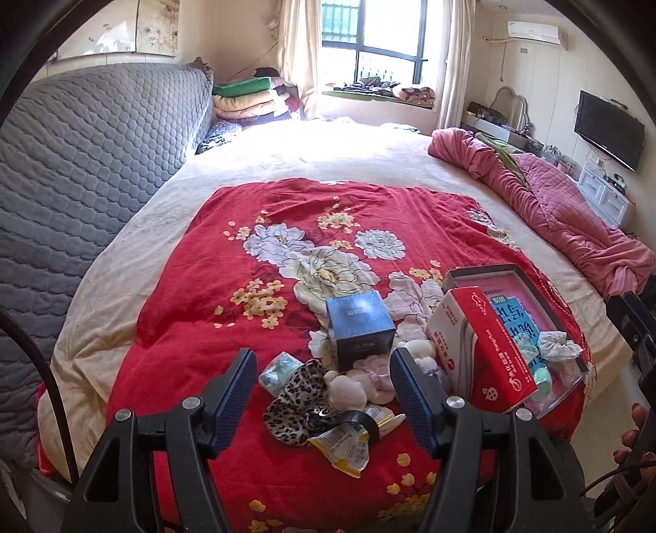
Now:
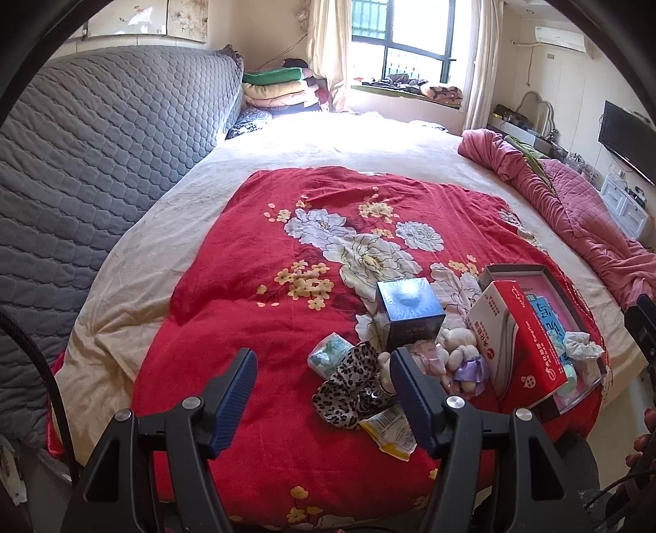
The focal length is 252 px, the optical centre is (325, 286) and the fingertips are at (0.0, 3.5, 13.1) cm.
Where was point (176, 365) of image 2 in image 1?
[141, 387]
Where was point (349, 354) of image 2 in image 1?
[296, 373]
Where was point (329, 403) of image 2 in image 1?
[279, 421]
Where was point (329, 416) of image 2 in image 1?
[279, 434]
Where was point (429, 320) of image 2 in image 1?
[380, 335]
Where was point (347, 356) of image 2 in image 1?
[294, 375]
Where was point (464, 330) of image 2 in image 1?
[421, 342]
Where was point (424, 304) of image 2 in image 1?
[373, 319]
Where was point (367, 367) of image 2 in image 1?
[315, 385]
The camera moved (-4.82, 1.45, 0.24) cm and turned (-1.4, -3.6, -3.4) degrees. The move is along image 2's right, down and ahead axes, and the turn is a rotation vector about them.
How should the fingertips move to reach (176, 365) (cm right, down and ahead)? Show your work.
Match in image 1: (141, 387)
Lens distortion: too large to triangulate
Estimated depth ≈ 26.6 cm
Right of the camera ≈ -18.8 cm
Down from the camera ≈ 9.9 cm
Offset = (right, down, depth) - fingertips = (-18.8, 9.9, 26.6) - (0.0, 3.5, 13.1) = (-18.8, 6.4, 13.5) cm
Between the fingers? no
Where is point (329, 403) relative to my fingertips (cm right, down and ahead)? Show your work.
Match in image 1: (279, 421)
Lens distortion: too large to triangulate
Estimated depth ≈ 25.3 cm
Right of the camera ≈ 0.5 cm
Down from the camera ≈ 12.7 cm
Offset = (right, down, depth) - fingertips = (0.5, 12.7, 25.3) - (0.0, 3.5, 13.1) = (0.5, 9.2, 12.2) cm
Between the fingers? no
